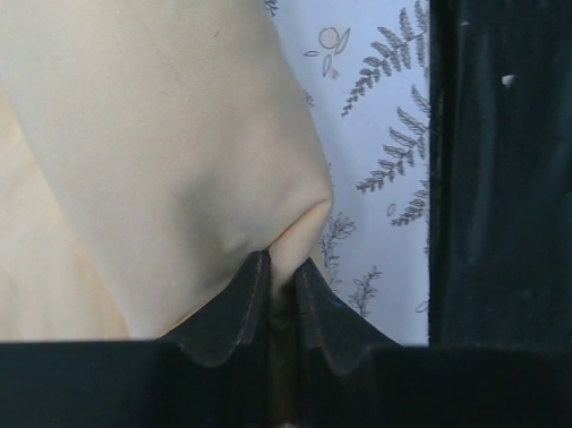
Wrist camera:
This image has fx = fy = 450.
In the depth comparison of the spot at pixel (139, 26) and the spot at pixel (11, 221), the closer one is the spot at pixel (139, 26).
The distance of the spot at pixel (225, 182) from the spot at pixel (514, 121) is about 4.8 inches.
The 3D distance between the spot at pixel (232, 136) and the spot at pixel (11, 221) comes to 3.3 inches.
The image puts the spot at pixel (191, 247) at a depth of 5.0 inches.
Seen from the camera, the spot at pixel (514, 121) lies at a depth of 6.9 inches.
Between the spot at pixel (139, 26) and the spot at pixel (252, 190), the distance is 2.1 inches.
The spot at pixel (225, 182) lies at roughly 5.0 inches from the camera.
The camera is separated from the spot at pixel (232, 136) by 5.0 inches.
